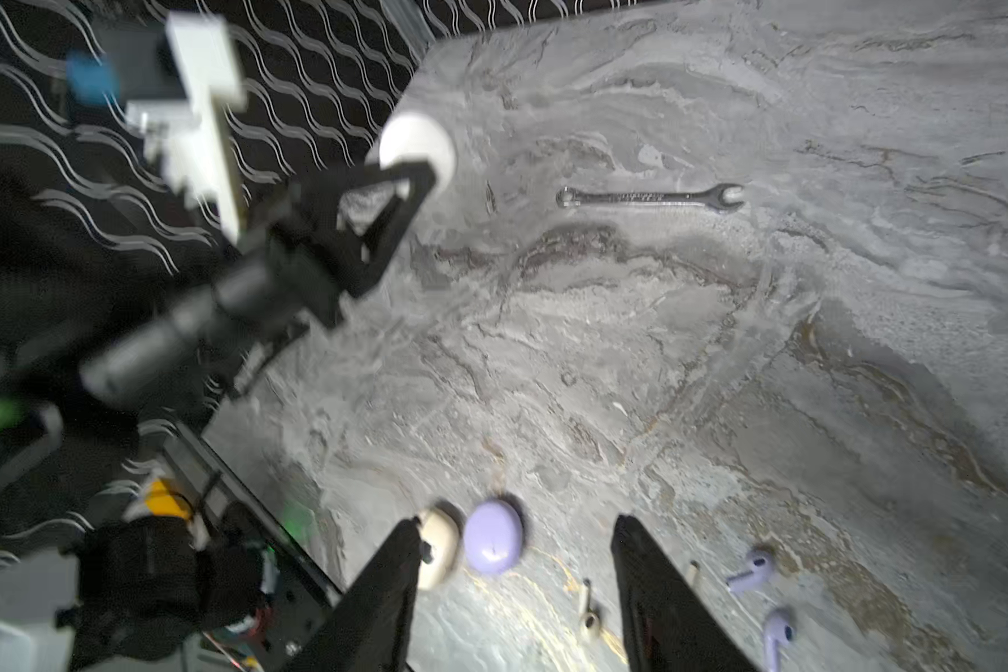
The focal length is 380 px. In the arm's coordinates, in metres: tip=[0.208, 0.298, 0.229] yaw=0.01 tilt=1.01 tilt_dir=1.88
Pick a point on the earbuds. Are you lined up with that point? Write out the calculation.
Earbuds: at (754, 568)
Spot straight below the gripper: (641, 534)
Error right in the image ≈ 0.066 m
Error up in the image ≈ -0.018 m
Image right, in the arm's axes = (cos(yaw), sin(yaw)) = (cos(0.01), sin(0.01)) = (1.000, 0.010)
Image up, in the arm's axes = (-sin(yaw), cos(yaw)) = (-0.010, 1.000)
Move = error right × image right + error up × image up = 0.066 × (1.000, 0.010) + (-0.018) × (-0.010, 1.000) = (0.066, -0.017) m
New position = tip + move = (0.208, 0.298) + (0.066, -0.017) = (0.274, 0.281) m
Length of the move = √(0.066² + (-0.017)²) = 0.068 m
Lined up (within 0.02 m)? 0.068 ≥ 0.02, so no
